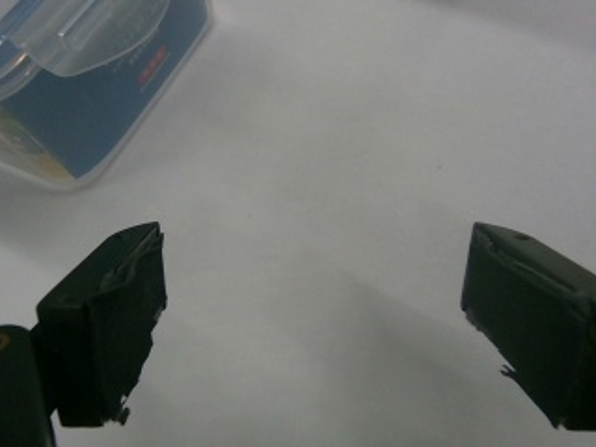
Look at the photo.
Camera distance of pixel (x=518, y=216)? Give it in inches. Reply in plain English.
About 6.1 inches.
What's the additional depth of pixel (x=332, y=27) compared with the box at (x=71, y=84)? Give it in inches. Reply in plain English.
by 2.2 inches
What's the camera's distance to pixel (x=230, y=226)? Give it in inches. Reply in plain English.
I'd estimate 6.1 inches.
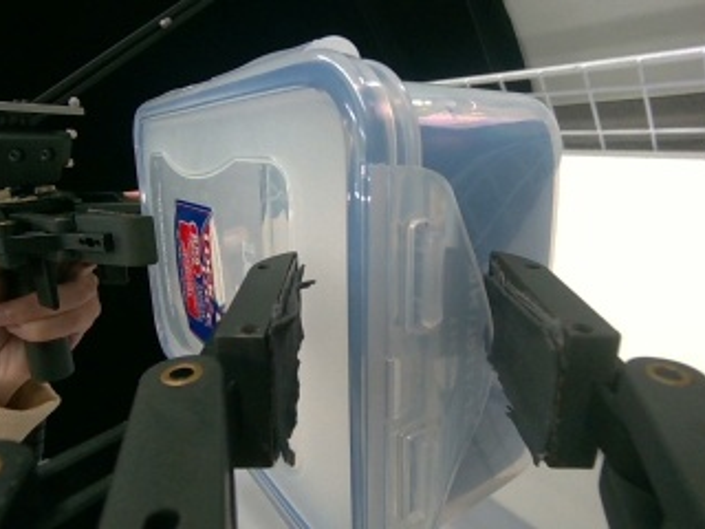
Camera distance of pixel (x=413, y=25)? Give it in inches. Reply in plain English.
About 50.0 inches.
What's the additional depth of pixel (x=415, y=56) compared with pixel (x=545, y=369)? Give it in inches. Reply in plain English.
by 48.9 inches
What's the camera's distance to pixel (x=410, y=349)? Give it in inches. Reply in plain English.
I'd estimate 3.7 inches.
